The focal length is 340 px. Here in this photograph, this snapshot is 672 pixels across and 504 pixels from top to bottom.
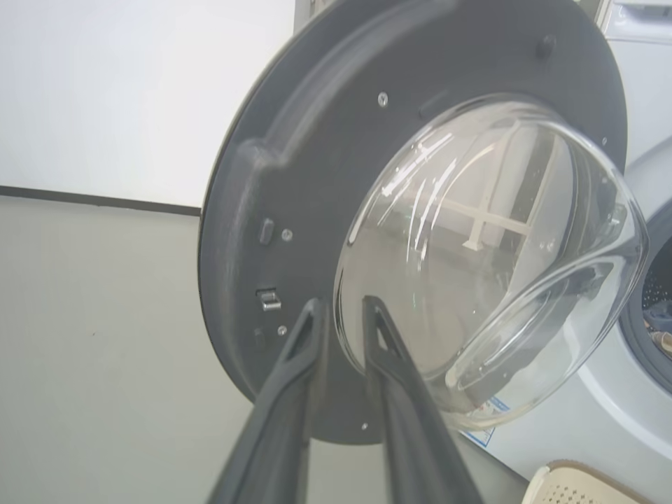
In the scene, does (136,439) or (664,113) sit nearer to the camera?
(664,113)

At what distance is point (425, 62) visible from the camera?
0.195 metres

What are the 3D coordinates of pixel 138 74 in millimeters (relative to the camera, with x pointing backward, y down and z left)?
(-1270, -666, 741)

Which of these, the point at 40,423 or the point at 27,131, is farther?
the point at 27,131

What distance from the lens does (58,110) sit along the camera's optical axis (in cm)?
130.5

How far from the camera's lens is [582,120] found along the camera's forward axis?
0.913 feet

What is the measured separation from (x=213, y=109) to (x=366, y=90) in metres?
1.346

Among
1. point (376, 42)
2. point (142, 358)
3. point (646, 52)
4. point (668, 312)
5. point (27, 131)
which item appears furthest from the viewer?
point (27, 131)

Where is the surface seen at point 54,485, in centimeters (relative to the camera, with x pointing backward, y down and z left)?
(-48.1, 33.1, 40.0)

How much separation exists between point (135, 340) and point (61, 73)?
114.9 cm

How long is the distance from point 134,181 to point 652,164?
1630 mm

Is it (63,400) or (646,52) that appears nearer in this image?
(646,52)

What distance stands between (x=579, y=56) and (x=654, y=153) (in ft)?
0.721

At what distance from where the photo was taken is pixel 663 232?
0.380 m

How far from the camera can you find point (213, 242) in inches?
7.77

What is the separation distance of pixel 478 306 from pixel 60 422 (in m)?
0.690

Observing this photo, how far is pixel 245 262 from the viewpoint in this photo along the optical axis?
0.649 ft

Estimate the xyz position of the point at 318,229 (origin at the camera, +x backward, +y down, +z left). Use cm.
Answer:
(-21.0, -1.4, 1.0)

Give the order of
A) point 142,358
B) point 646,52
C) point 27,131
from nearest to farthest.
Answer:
point 646,52 → point 142,358 → point 27,131

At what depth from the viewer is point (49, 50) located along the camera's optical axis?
121.1 cm

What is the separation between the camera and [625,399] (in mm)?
446

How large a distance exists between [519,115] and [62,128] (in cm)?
168.1

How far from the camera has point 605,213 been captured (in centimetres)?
25.3
